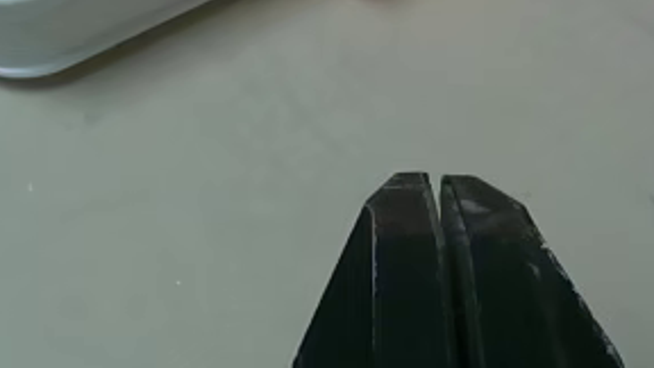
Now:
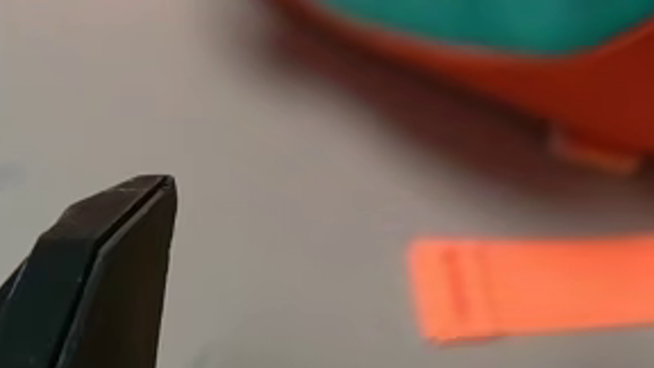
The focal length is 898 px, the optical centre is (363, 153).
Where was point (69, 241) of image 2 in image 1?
on the gripper
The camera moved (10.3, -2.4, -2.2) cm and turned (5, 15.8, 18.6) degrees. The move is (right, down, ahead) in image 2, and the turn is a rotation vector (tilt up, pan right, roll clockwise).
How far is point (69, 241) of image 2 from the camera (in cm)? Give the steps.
Match in image 1: it moves with the camera, so can't triangulate
Estimated depth ≈ 10.3 cm
